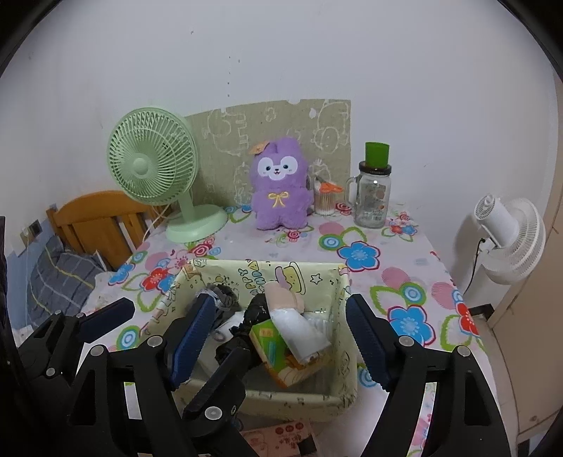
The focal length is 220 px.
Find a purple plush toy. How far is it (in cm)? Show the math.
Position in the image: (282, 199)
Endpoints: (252, 185), (306, 182)
Span in the image = sqrt((306 - 252)^2 + (185 - 182)^2) = 54 px
Actual span ≈ 12.2 cm
Distance = focal length * actual span / span in the image = 220 * 12.2 / 54 = 49.7 cm
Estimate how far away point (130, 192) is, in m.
0.380
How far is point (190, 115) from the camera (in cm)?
47.9
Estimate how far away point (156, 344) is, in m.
0.069
